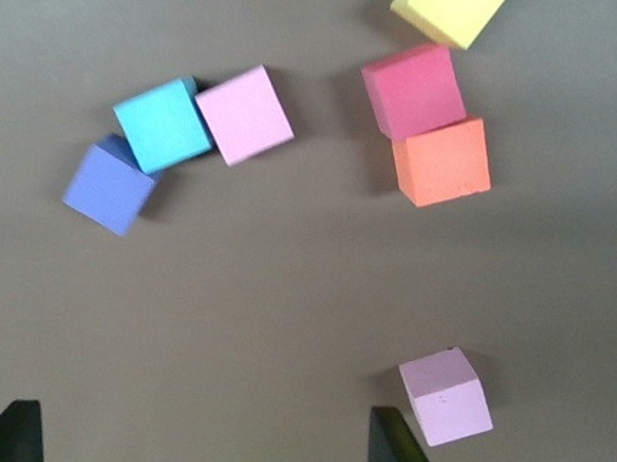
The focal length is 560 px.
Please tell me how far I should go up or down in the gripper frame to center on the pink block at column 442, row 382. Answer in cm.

12.0 centimeters down

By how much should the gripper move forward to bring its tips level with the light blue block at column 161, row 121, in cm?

29.7 centimeters

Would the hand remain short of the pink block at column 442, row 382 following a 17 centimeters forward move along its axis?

Yes

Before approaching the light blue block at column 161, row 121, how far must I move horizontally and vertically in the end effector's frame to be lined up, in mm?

55 millimeters to the left / 120 millimeters up

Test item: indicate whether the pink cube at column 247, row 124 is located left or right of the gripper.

Right

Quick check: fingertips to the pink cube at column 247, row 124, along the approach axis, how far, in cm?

29.2 centimeters

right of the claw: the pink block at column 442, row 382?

Yes

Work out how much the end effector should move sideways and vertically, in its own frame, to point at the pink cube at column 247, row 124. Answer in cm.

1.5 centimeters to the right / 11.7 centimeters up

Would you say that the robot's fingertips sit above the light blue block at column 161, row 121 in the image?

No

